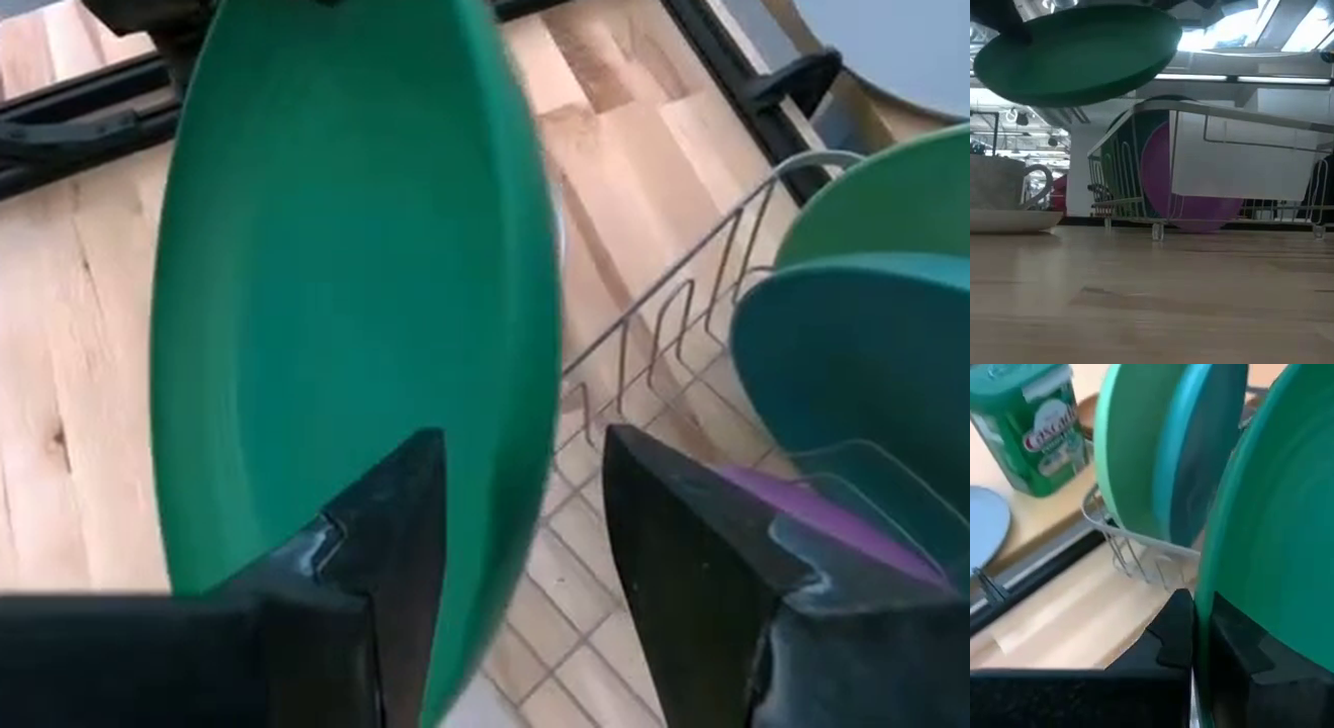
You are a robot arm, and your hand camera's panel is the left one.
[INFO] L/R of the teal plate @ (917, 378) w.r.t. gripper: Right.
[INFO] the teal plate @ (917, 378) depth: 0.287 m.
